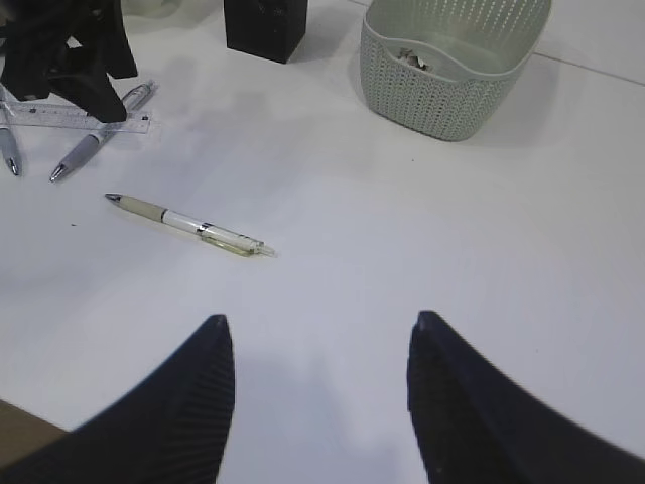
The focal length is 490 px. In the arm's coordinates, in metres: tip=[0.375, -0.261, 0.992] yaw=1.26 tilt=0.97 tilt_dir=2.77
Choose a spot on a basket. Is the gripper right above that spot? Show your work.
Basket: at (441, 61)
Spot straight below the gripper: (284, 447)
Offset right in the picture ~ 0.127 m
Offset up in the picture ~ 0.300 m
Picture right, in the arm's axes = (cos(yaw), sin(yaw)) = (cos(1.26), sin(1.26)) = (0.306, 0.952)
Picture up, in the arm's axes = (-sin(yaw), cos(yaw)) = (-0.952, 0.306)
Move = offset right * picture right + offset up * picture up = 0.127 * (0.306, 0.952) + 0.300 * (-0.952, 0.306) = (-0.247, 0.213) m
Goal = tip + move = (0.375, -0.261) + (-0.247, 0.213) = (0.128, -0.048) m
Length of the move = sqrt((-0.247)**2 + 0.213**2) = 0.326 m
Lined up (within 0.02 m)? 0.326 >= 0.02, so no
